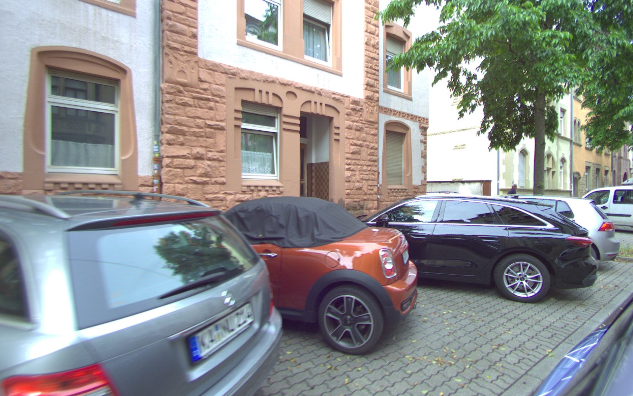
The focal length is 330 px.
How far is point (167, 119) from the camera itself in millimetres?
7027

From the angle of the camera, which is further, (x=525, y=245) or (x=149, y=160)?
(x=149, y=160)

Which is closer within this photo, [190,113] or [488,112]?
[190,113]

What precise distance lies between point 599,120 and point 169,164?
23.6 m

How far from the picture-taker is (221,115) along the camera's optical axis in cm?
775

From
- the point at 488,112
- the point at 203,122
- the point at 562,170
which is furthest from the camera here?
the point at 562,170

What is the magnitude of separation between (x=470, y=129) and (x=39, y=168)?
2065 cm

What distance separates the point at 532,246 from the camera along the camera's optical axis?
14.8ft

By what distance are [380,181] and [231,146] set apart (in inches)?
224

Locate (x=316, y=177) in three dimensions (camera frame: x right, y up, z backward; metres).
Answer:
(0.14, 0.52, -10.77)

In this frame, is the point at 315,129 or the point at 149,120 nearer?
the point at 149,120

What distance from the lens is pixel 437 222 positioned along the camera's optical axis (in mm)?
5030

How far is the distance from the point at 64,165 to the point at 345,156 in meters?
7.00

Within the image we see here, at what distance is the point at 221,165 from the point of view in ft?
25.5

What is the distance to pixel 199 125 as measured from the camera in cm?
740

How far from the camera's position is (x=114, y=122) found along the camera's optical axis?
6.81 m

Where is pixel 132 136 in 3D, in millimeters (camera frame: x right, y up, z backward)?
(-3739, 1149, -6804)

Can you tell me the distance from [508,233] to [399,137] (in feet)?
27.2

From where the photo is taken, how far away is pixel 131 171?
6.81 meters

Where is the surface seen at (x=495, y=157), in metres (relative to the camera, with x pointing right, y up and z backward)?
(10.57, 2.05, -18.92)

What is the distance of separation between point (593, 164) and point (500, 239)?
32485mm

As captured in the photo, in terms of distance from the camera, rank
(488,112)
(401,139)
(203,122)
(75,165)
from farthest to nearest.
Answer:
(401,139), (488,112), (203,122), (75,165)

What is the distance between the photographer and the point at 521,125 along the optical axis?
1194cm
